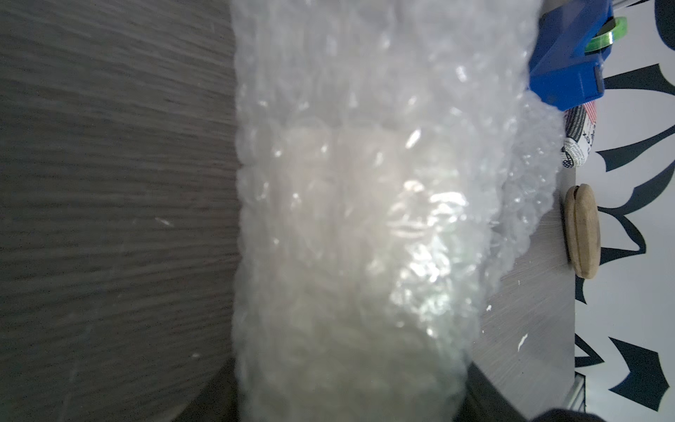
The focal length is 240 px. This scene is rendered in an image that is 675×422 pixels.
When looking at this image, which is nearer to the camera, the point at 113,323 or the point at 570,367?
the point at 113,323

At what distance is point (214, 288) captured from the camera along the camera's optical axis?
0.299ft

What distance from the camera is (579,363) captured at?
20.12 inches

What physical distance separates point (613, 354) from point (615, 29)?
57.0cm

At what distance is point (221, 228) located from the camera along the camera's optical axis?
92 millimetres

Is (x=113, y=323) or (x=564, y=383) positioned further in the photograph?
(x=564, y=383)

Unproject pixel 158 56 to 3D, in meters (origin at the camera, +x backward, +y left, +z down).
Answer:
(-0.080, 0.062, -0.047)

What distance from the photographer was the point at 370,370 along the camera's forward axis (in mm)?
63

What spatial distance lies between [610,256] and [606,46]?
41.1 centimetres

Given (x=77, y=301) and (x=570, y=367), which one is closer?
(x=77, y=301)

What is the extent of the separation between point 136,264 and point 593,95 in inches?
16.07

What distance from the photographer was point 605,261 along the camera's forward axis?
481 mm

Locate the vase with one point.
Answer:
[329, 238]

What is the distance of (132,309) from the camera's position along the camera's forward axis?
78mm

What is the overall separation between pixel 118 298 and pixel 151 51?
0.077 m

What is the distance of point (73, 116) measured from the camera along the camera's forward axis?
69mm

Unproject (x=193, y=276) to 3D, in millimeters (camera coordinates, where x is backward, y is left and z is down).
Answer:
(-87, 55, 25)

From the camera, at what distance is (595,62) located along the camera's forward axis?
241 mm
